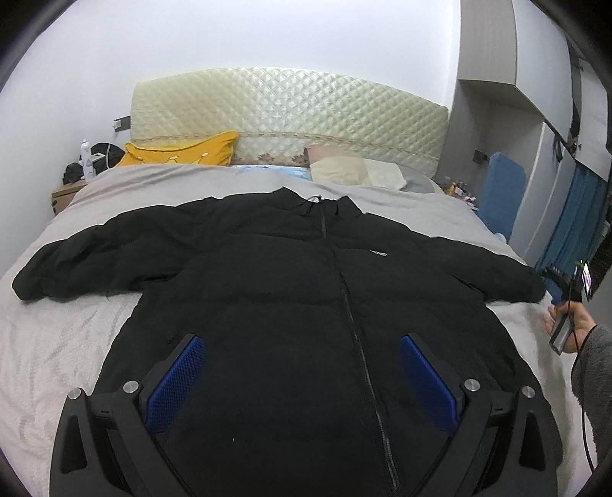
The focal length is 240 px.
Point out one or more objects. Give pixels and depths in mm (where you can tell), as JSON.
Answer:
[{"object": "nightstand", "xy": [65, 195]}, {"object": "bed", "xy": [57, 337]}, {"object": "black puffer jacket", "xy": [275, 275], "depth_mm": 327}]

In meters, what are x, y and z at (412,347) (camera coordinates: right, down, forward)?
(0.053, 0.038, 0.099)

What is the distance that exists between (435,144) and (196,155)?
1.239 metres

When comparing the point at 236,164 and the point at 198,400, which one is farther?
the point at 236,164

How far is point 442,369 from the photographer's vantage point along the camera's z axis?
77 millimetres

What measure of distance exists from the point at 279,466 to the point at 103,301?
14.33 inches

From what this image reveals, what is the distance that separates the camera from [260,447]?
146 mm

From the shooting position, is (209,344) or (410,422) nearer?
(410,422)

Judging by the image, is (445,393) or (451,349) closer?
(445,393)

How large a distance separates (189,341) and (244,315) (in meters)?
0.168

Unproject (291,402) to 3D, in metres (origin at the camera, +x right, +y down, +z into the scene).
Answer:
(-0.010, 0.120, 0.184)

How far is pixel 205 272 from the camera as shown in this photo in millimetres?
324

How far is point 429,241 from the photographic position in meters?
0.502

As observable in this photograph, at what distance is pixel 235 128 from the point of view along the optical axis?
3.130 ft

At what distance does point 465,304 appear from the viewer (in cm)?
32.6

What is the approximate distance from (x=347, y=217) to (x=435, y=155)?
1030mm

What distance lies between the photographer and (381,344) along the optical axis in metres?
0.248

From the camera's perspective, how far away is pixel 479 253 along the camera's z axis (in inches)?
17.22
